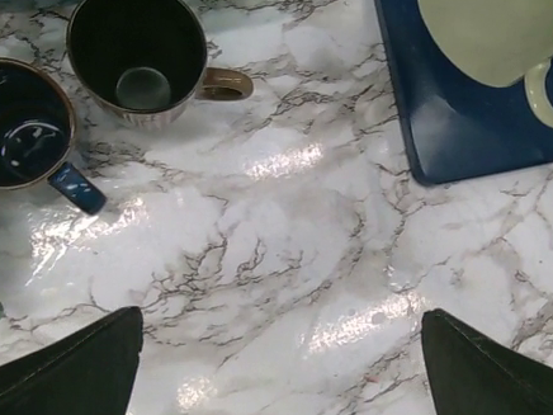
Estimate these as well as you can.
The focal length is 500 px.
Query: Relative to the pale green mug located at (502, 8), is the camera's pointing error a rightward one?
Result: No.
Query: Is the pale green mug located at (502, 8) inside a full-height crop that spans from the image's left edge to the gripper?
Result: No.
